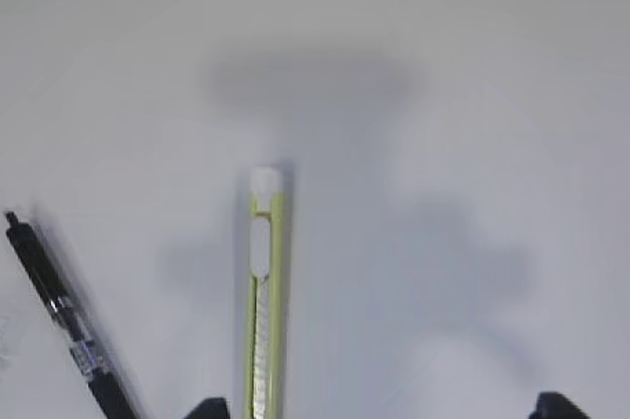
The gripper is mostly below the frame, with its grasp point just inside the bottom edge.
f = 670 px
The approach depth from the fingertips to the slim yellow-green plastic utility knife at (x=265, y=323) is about 17.2 cm.
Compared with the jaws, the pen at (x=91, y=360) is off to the left.
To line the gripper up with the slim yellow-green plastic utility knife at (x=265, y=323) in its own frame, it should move 4.8 cm to the left and 7.4 cm down.
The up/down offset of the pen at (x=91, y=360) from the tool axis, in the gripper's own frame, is 9.1 cm down.
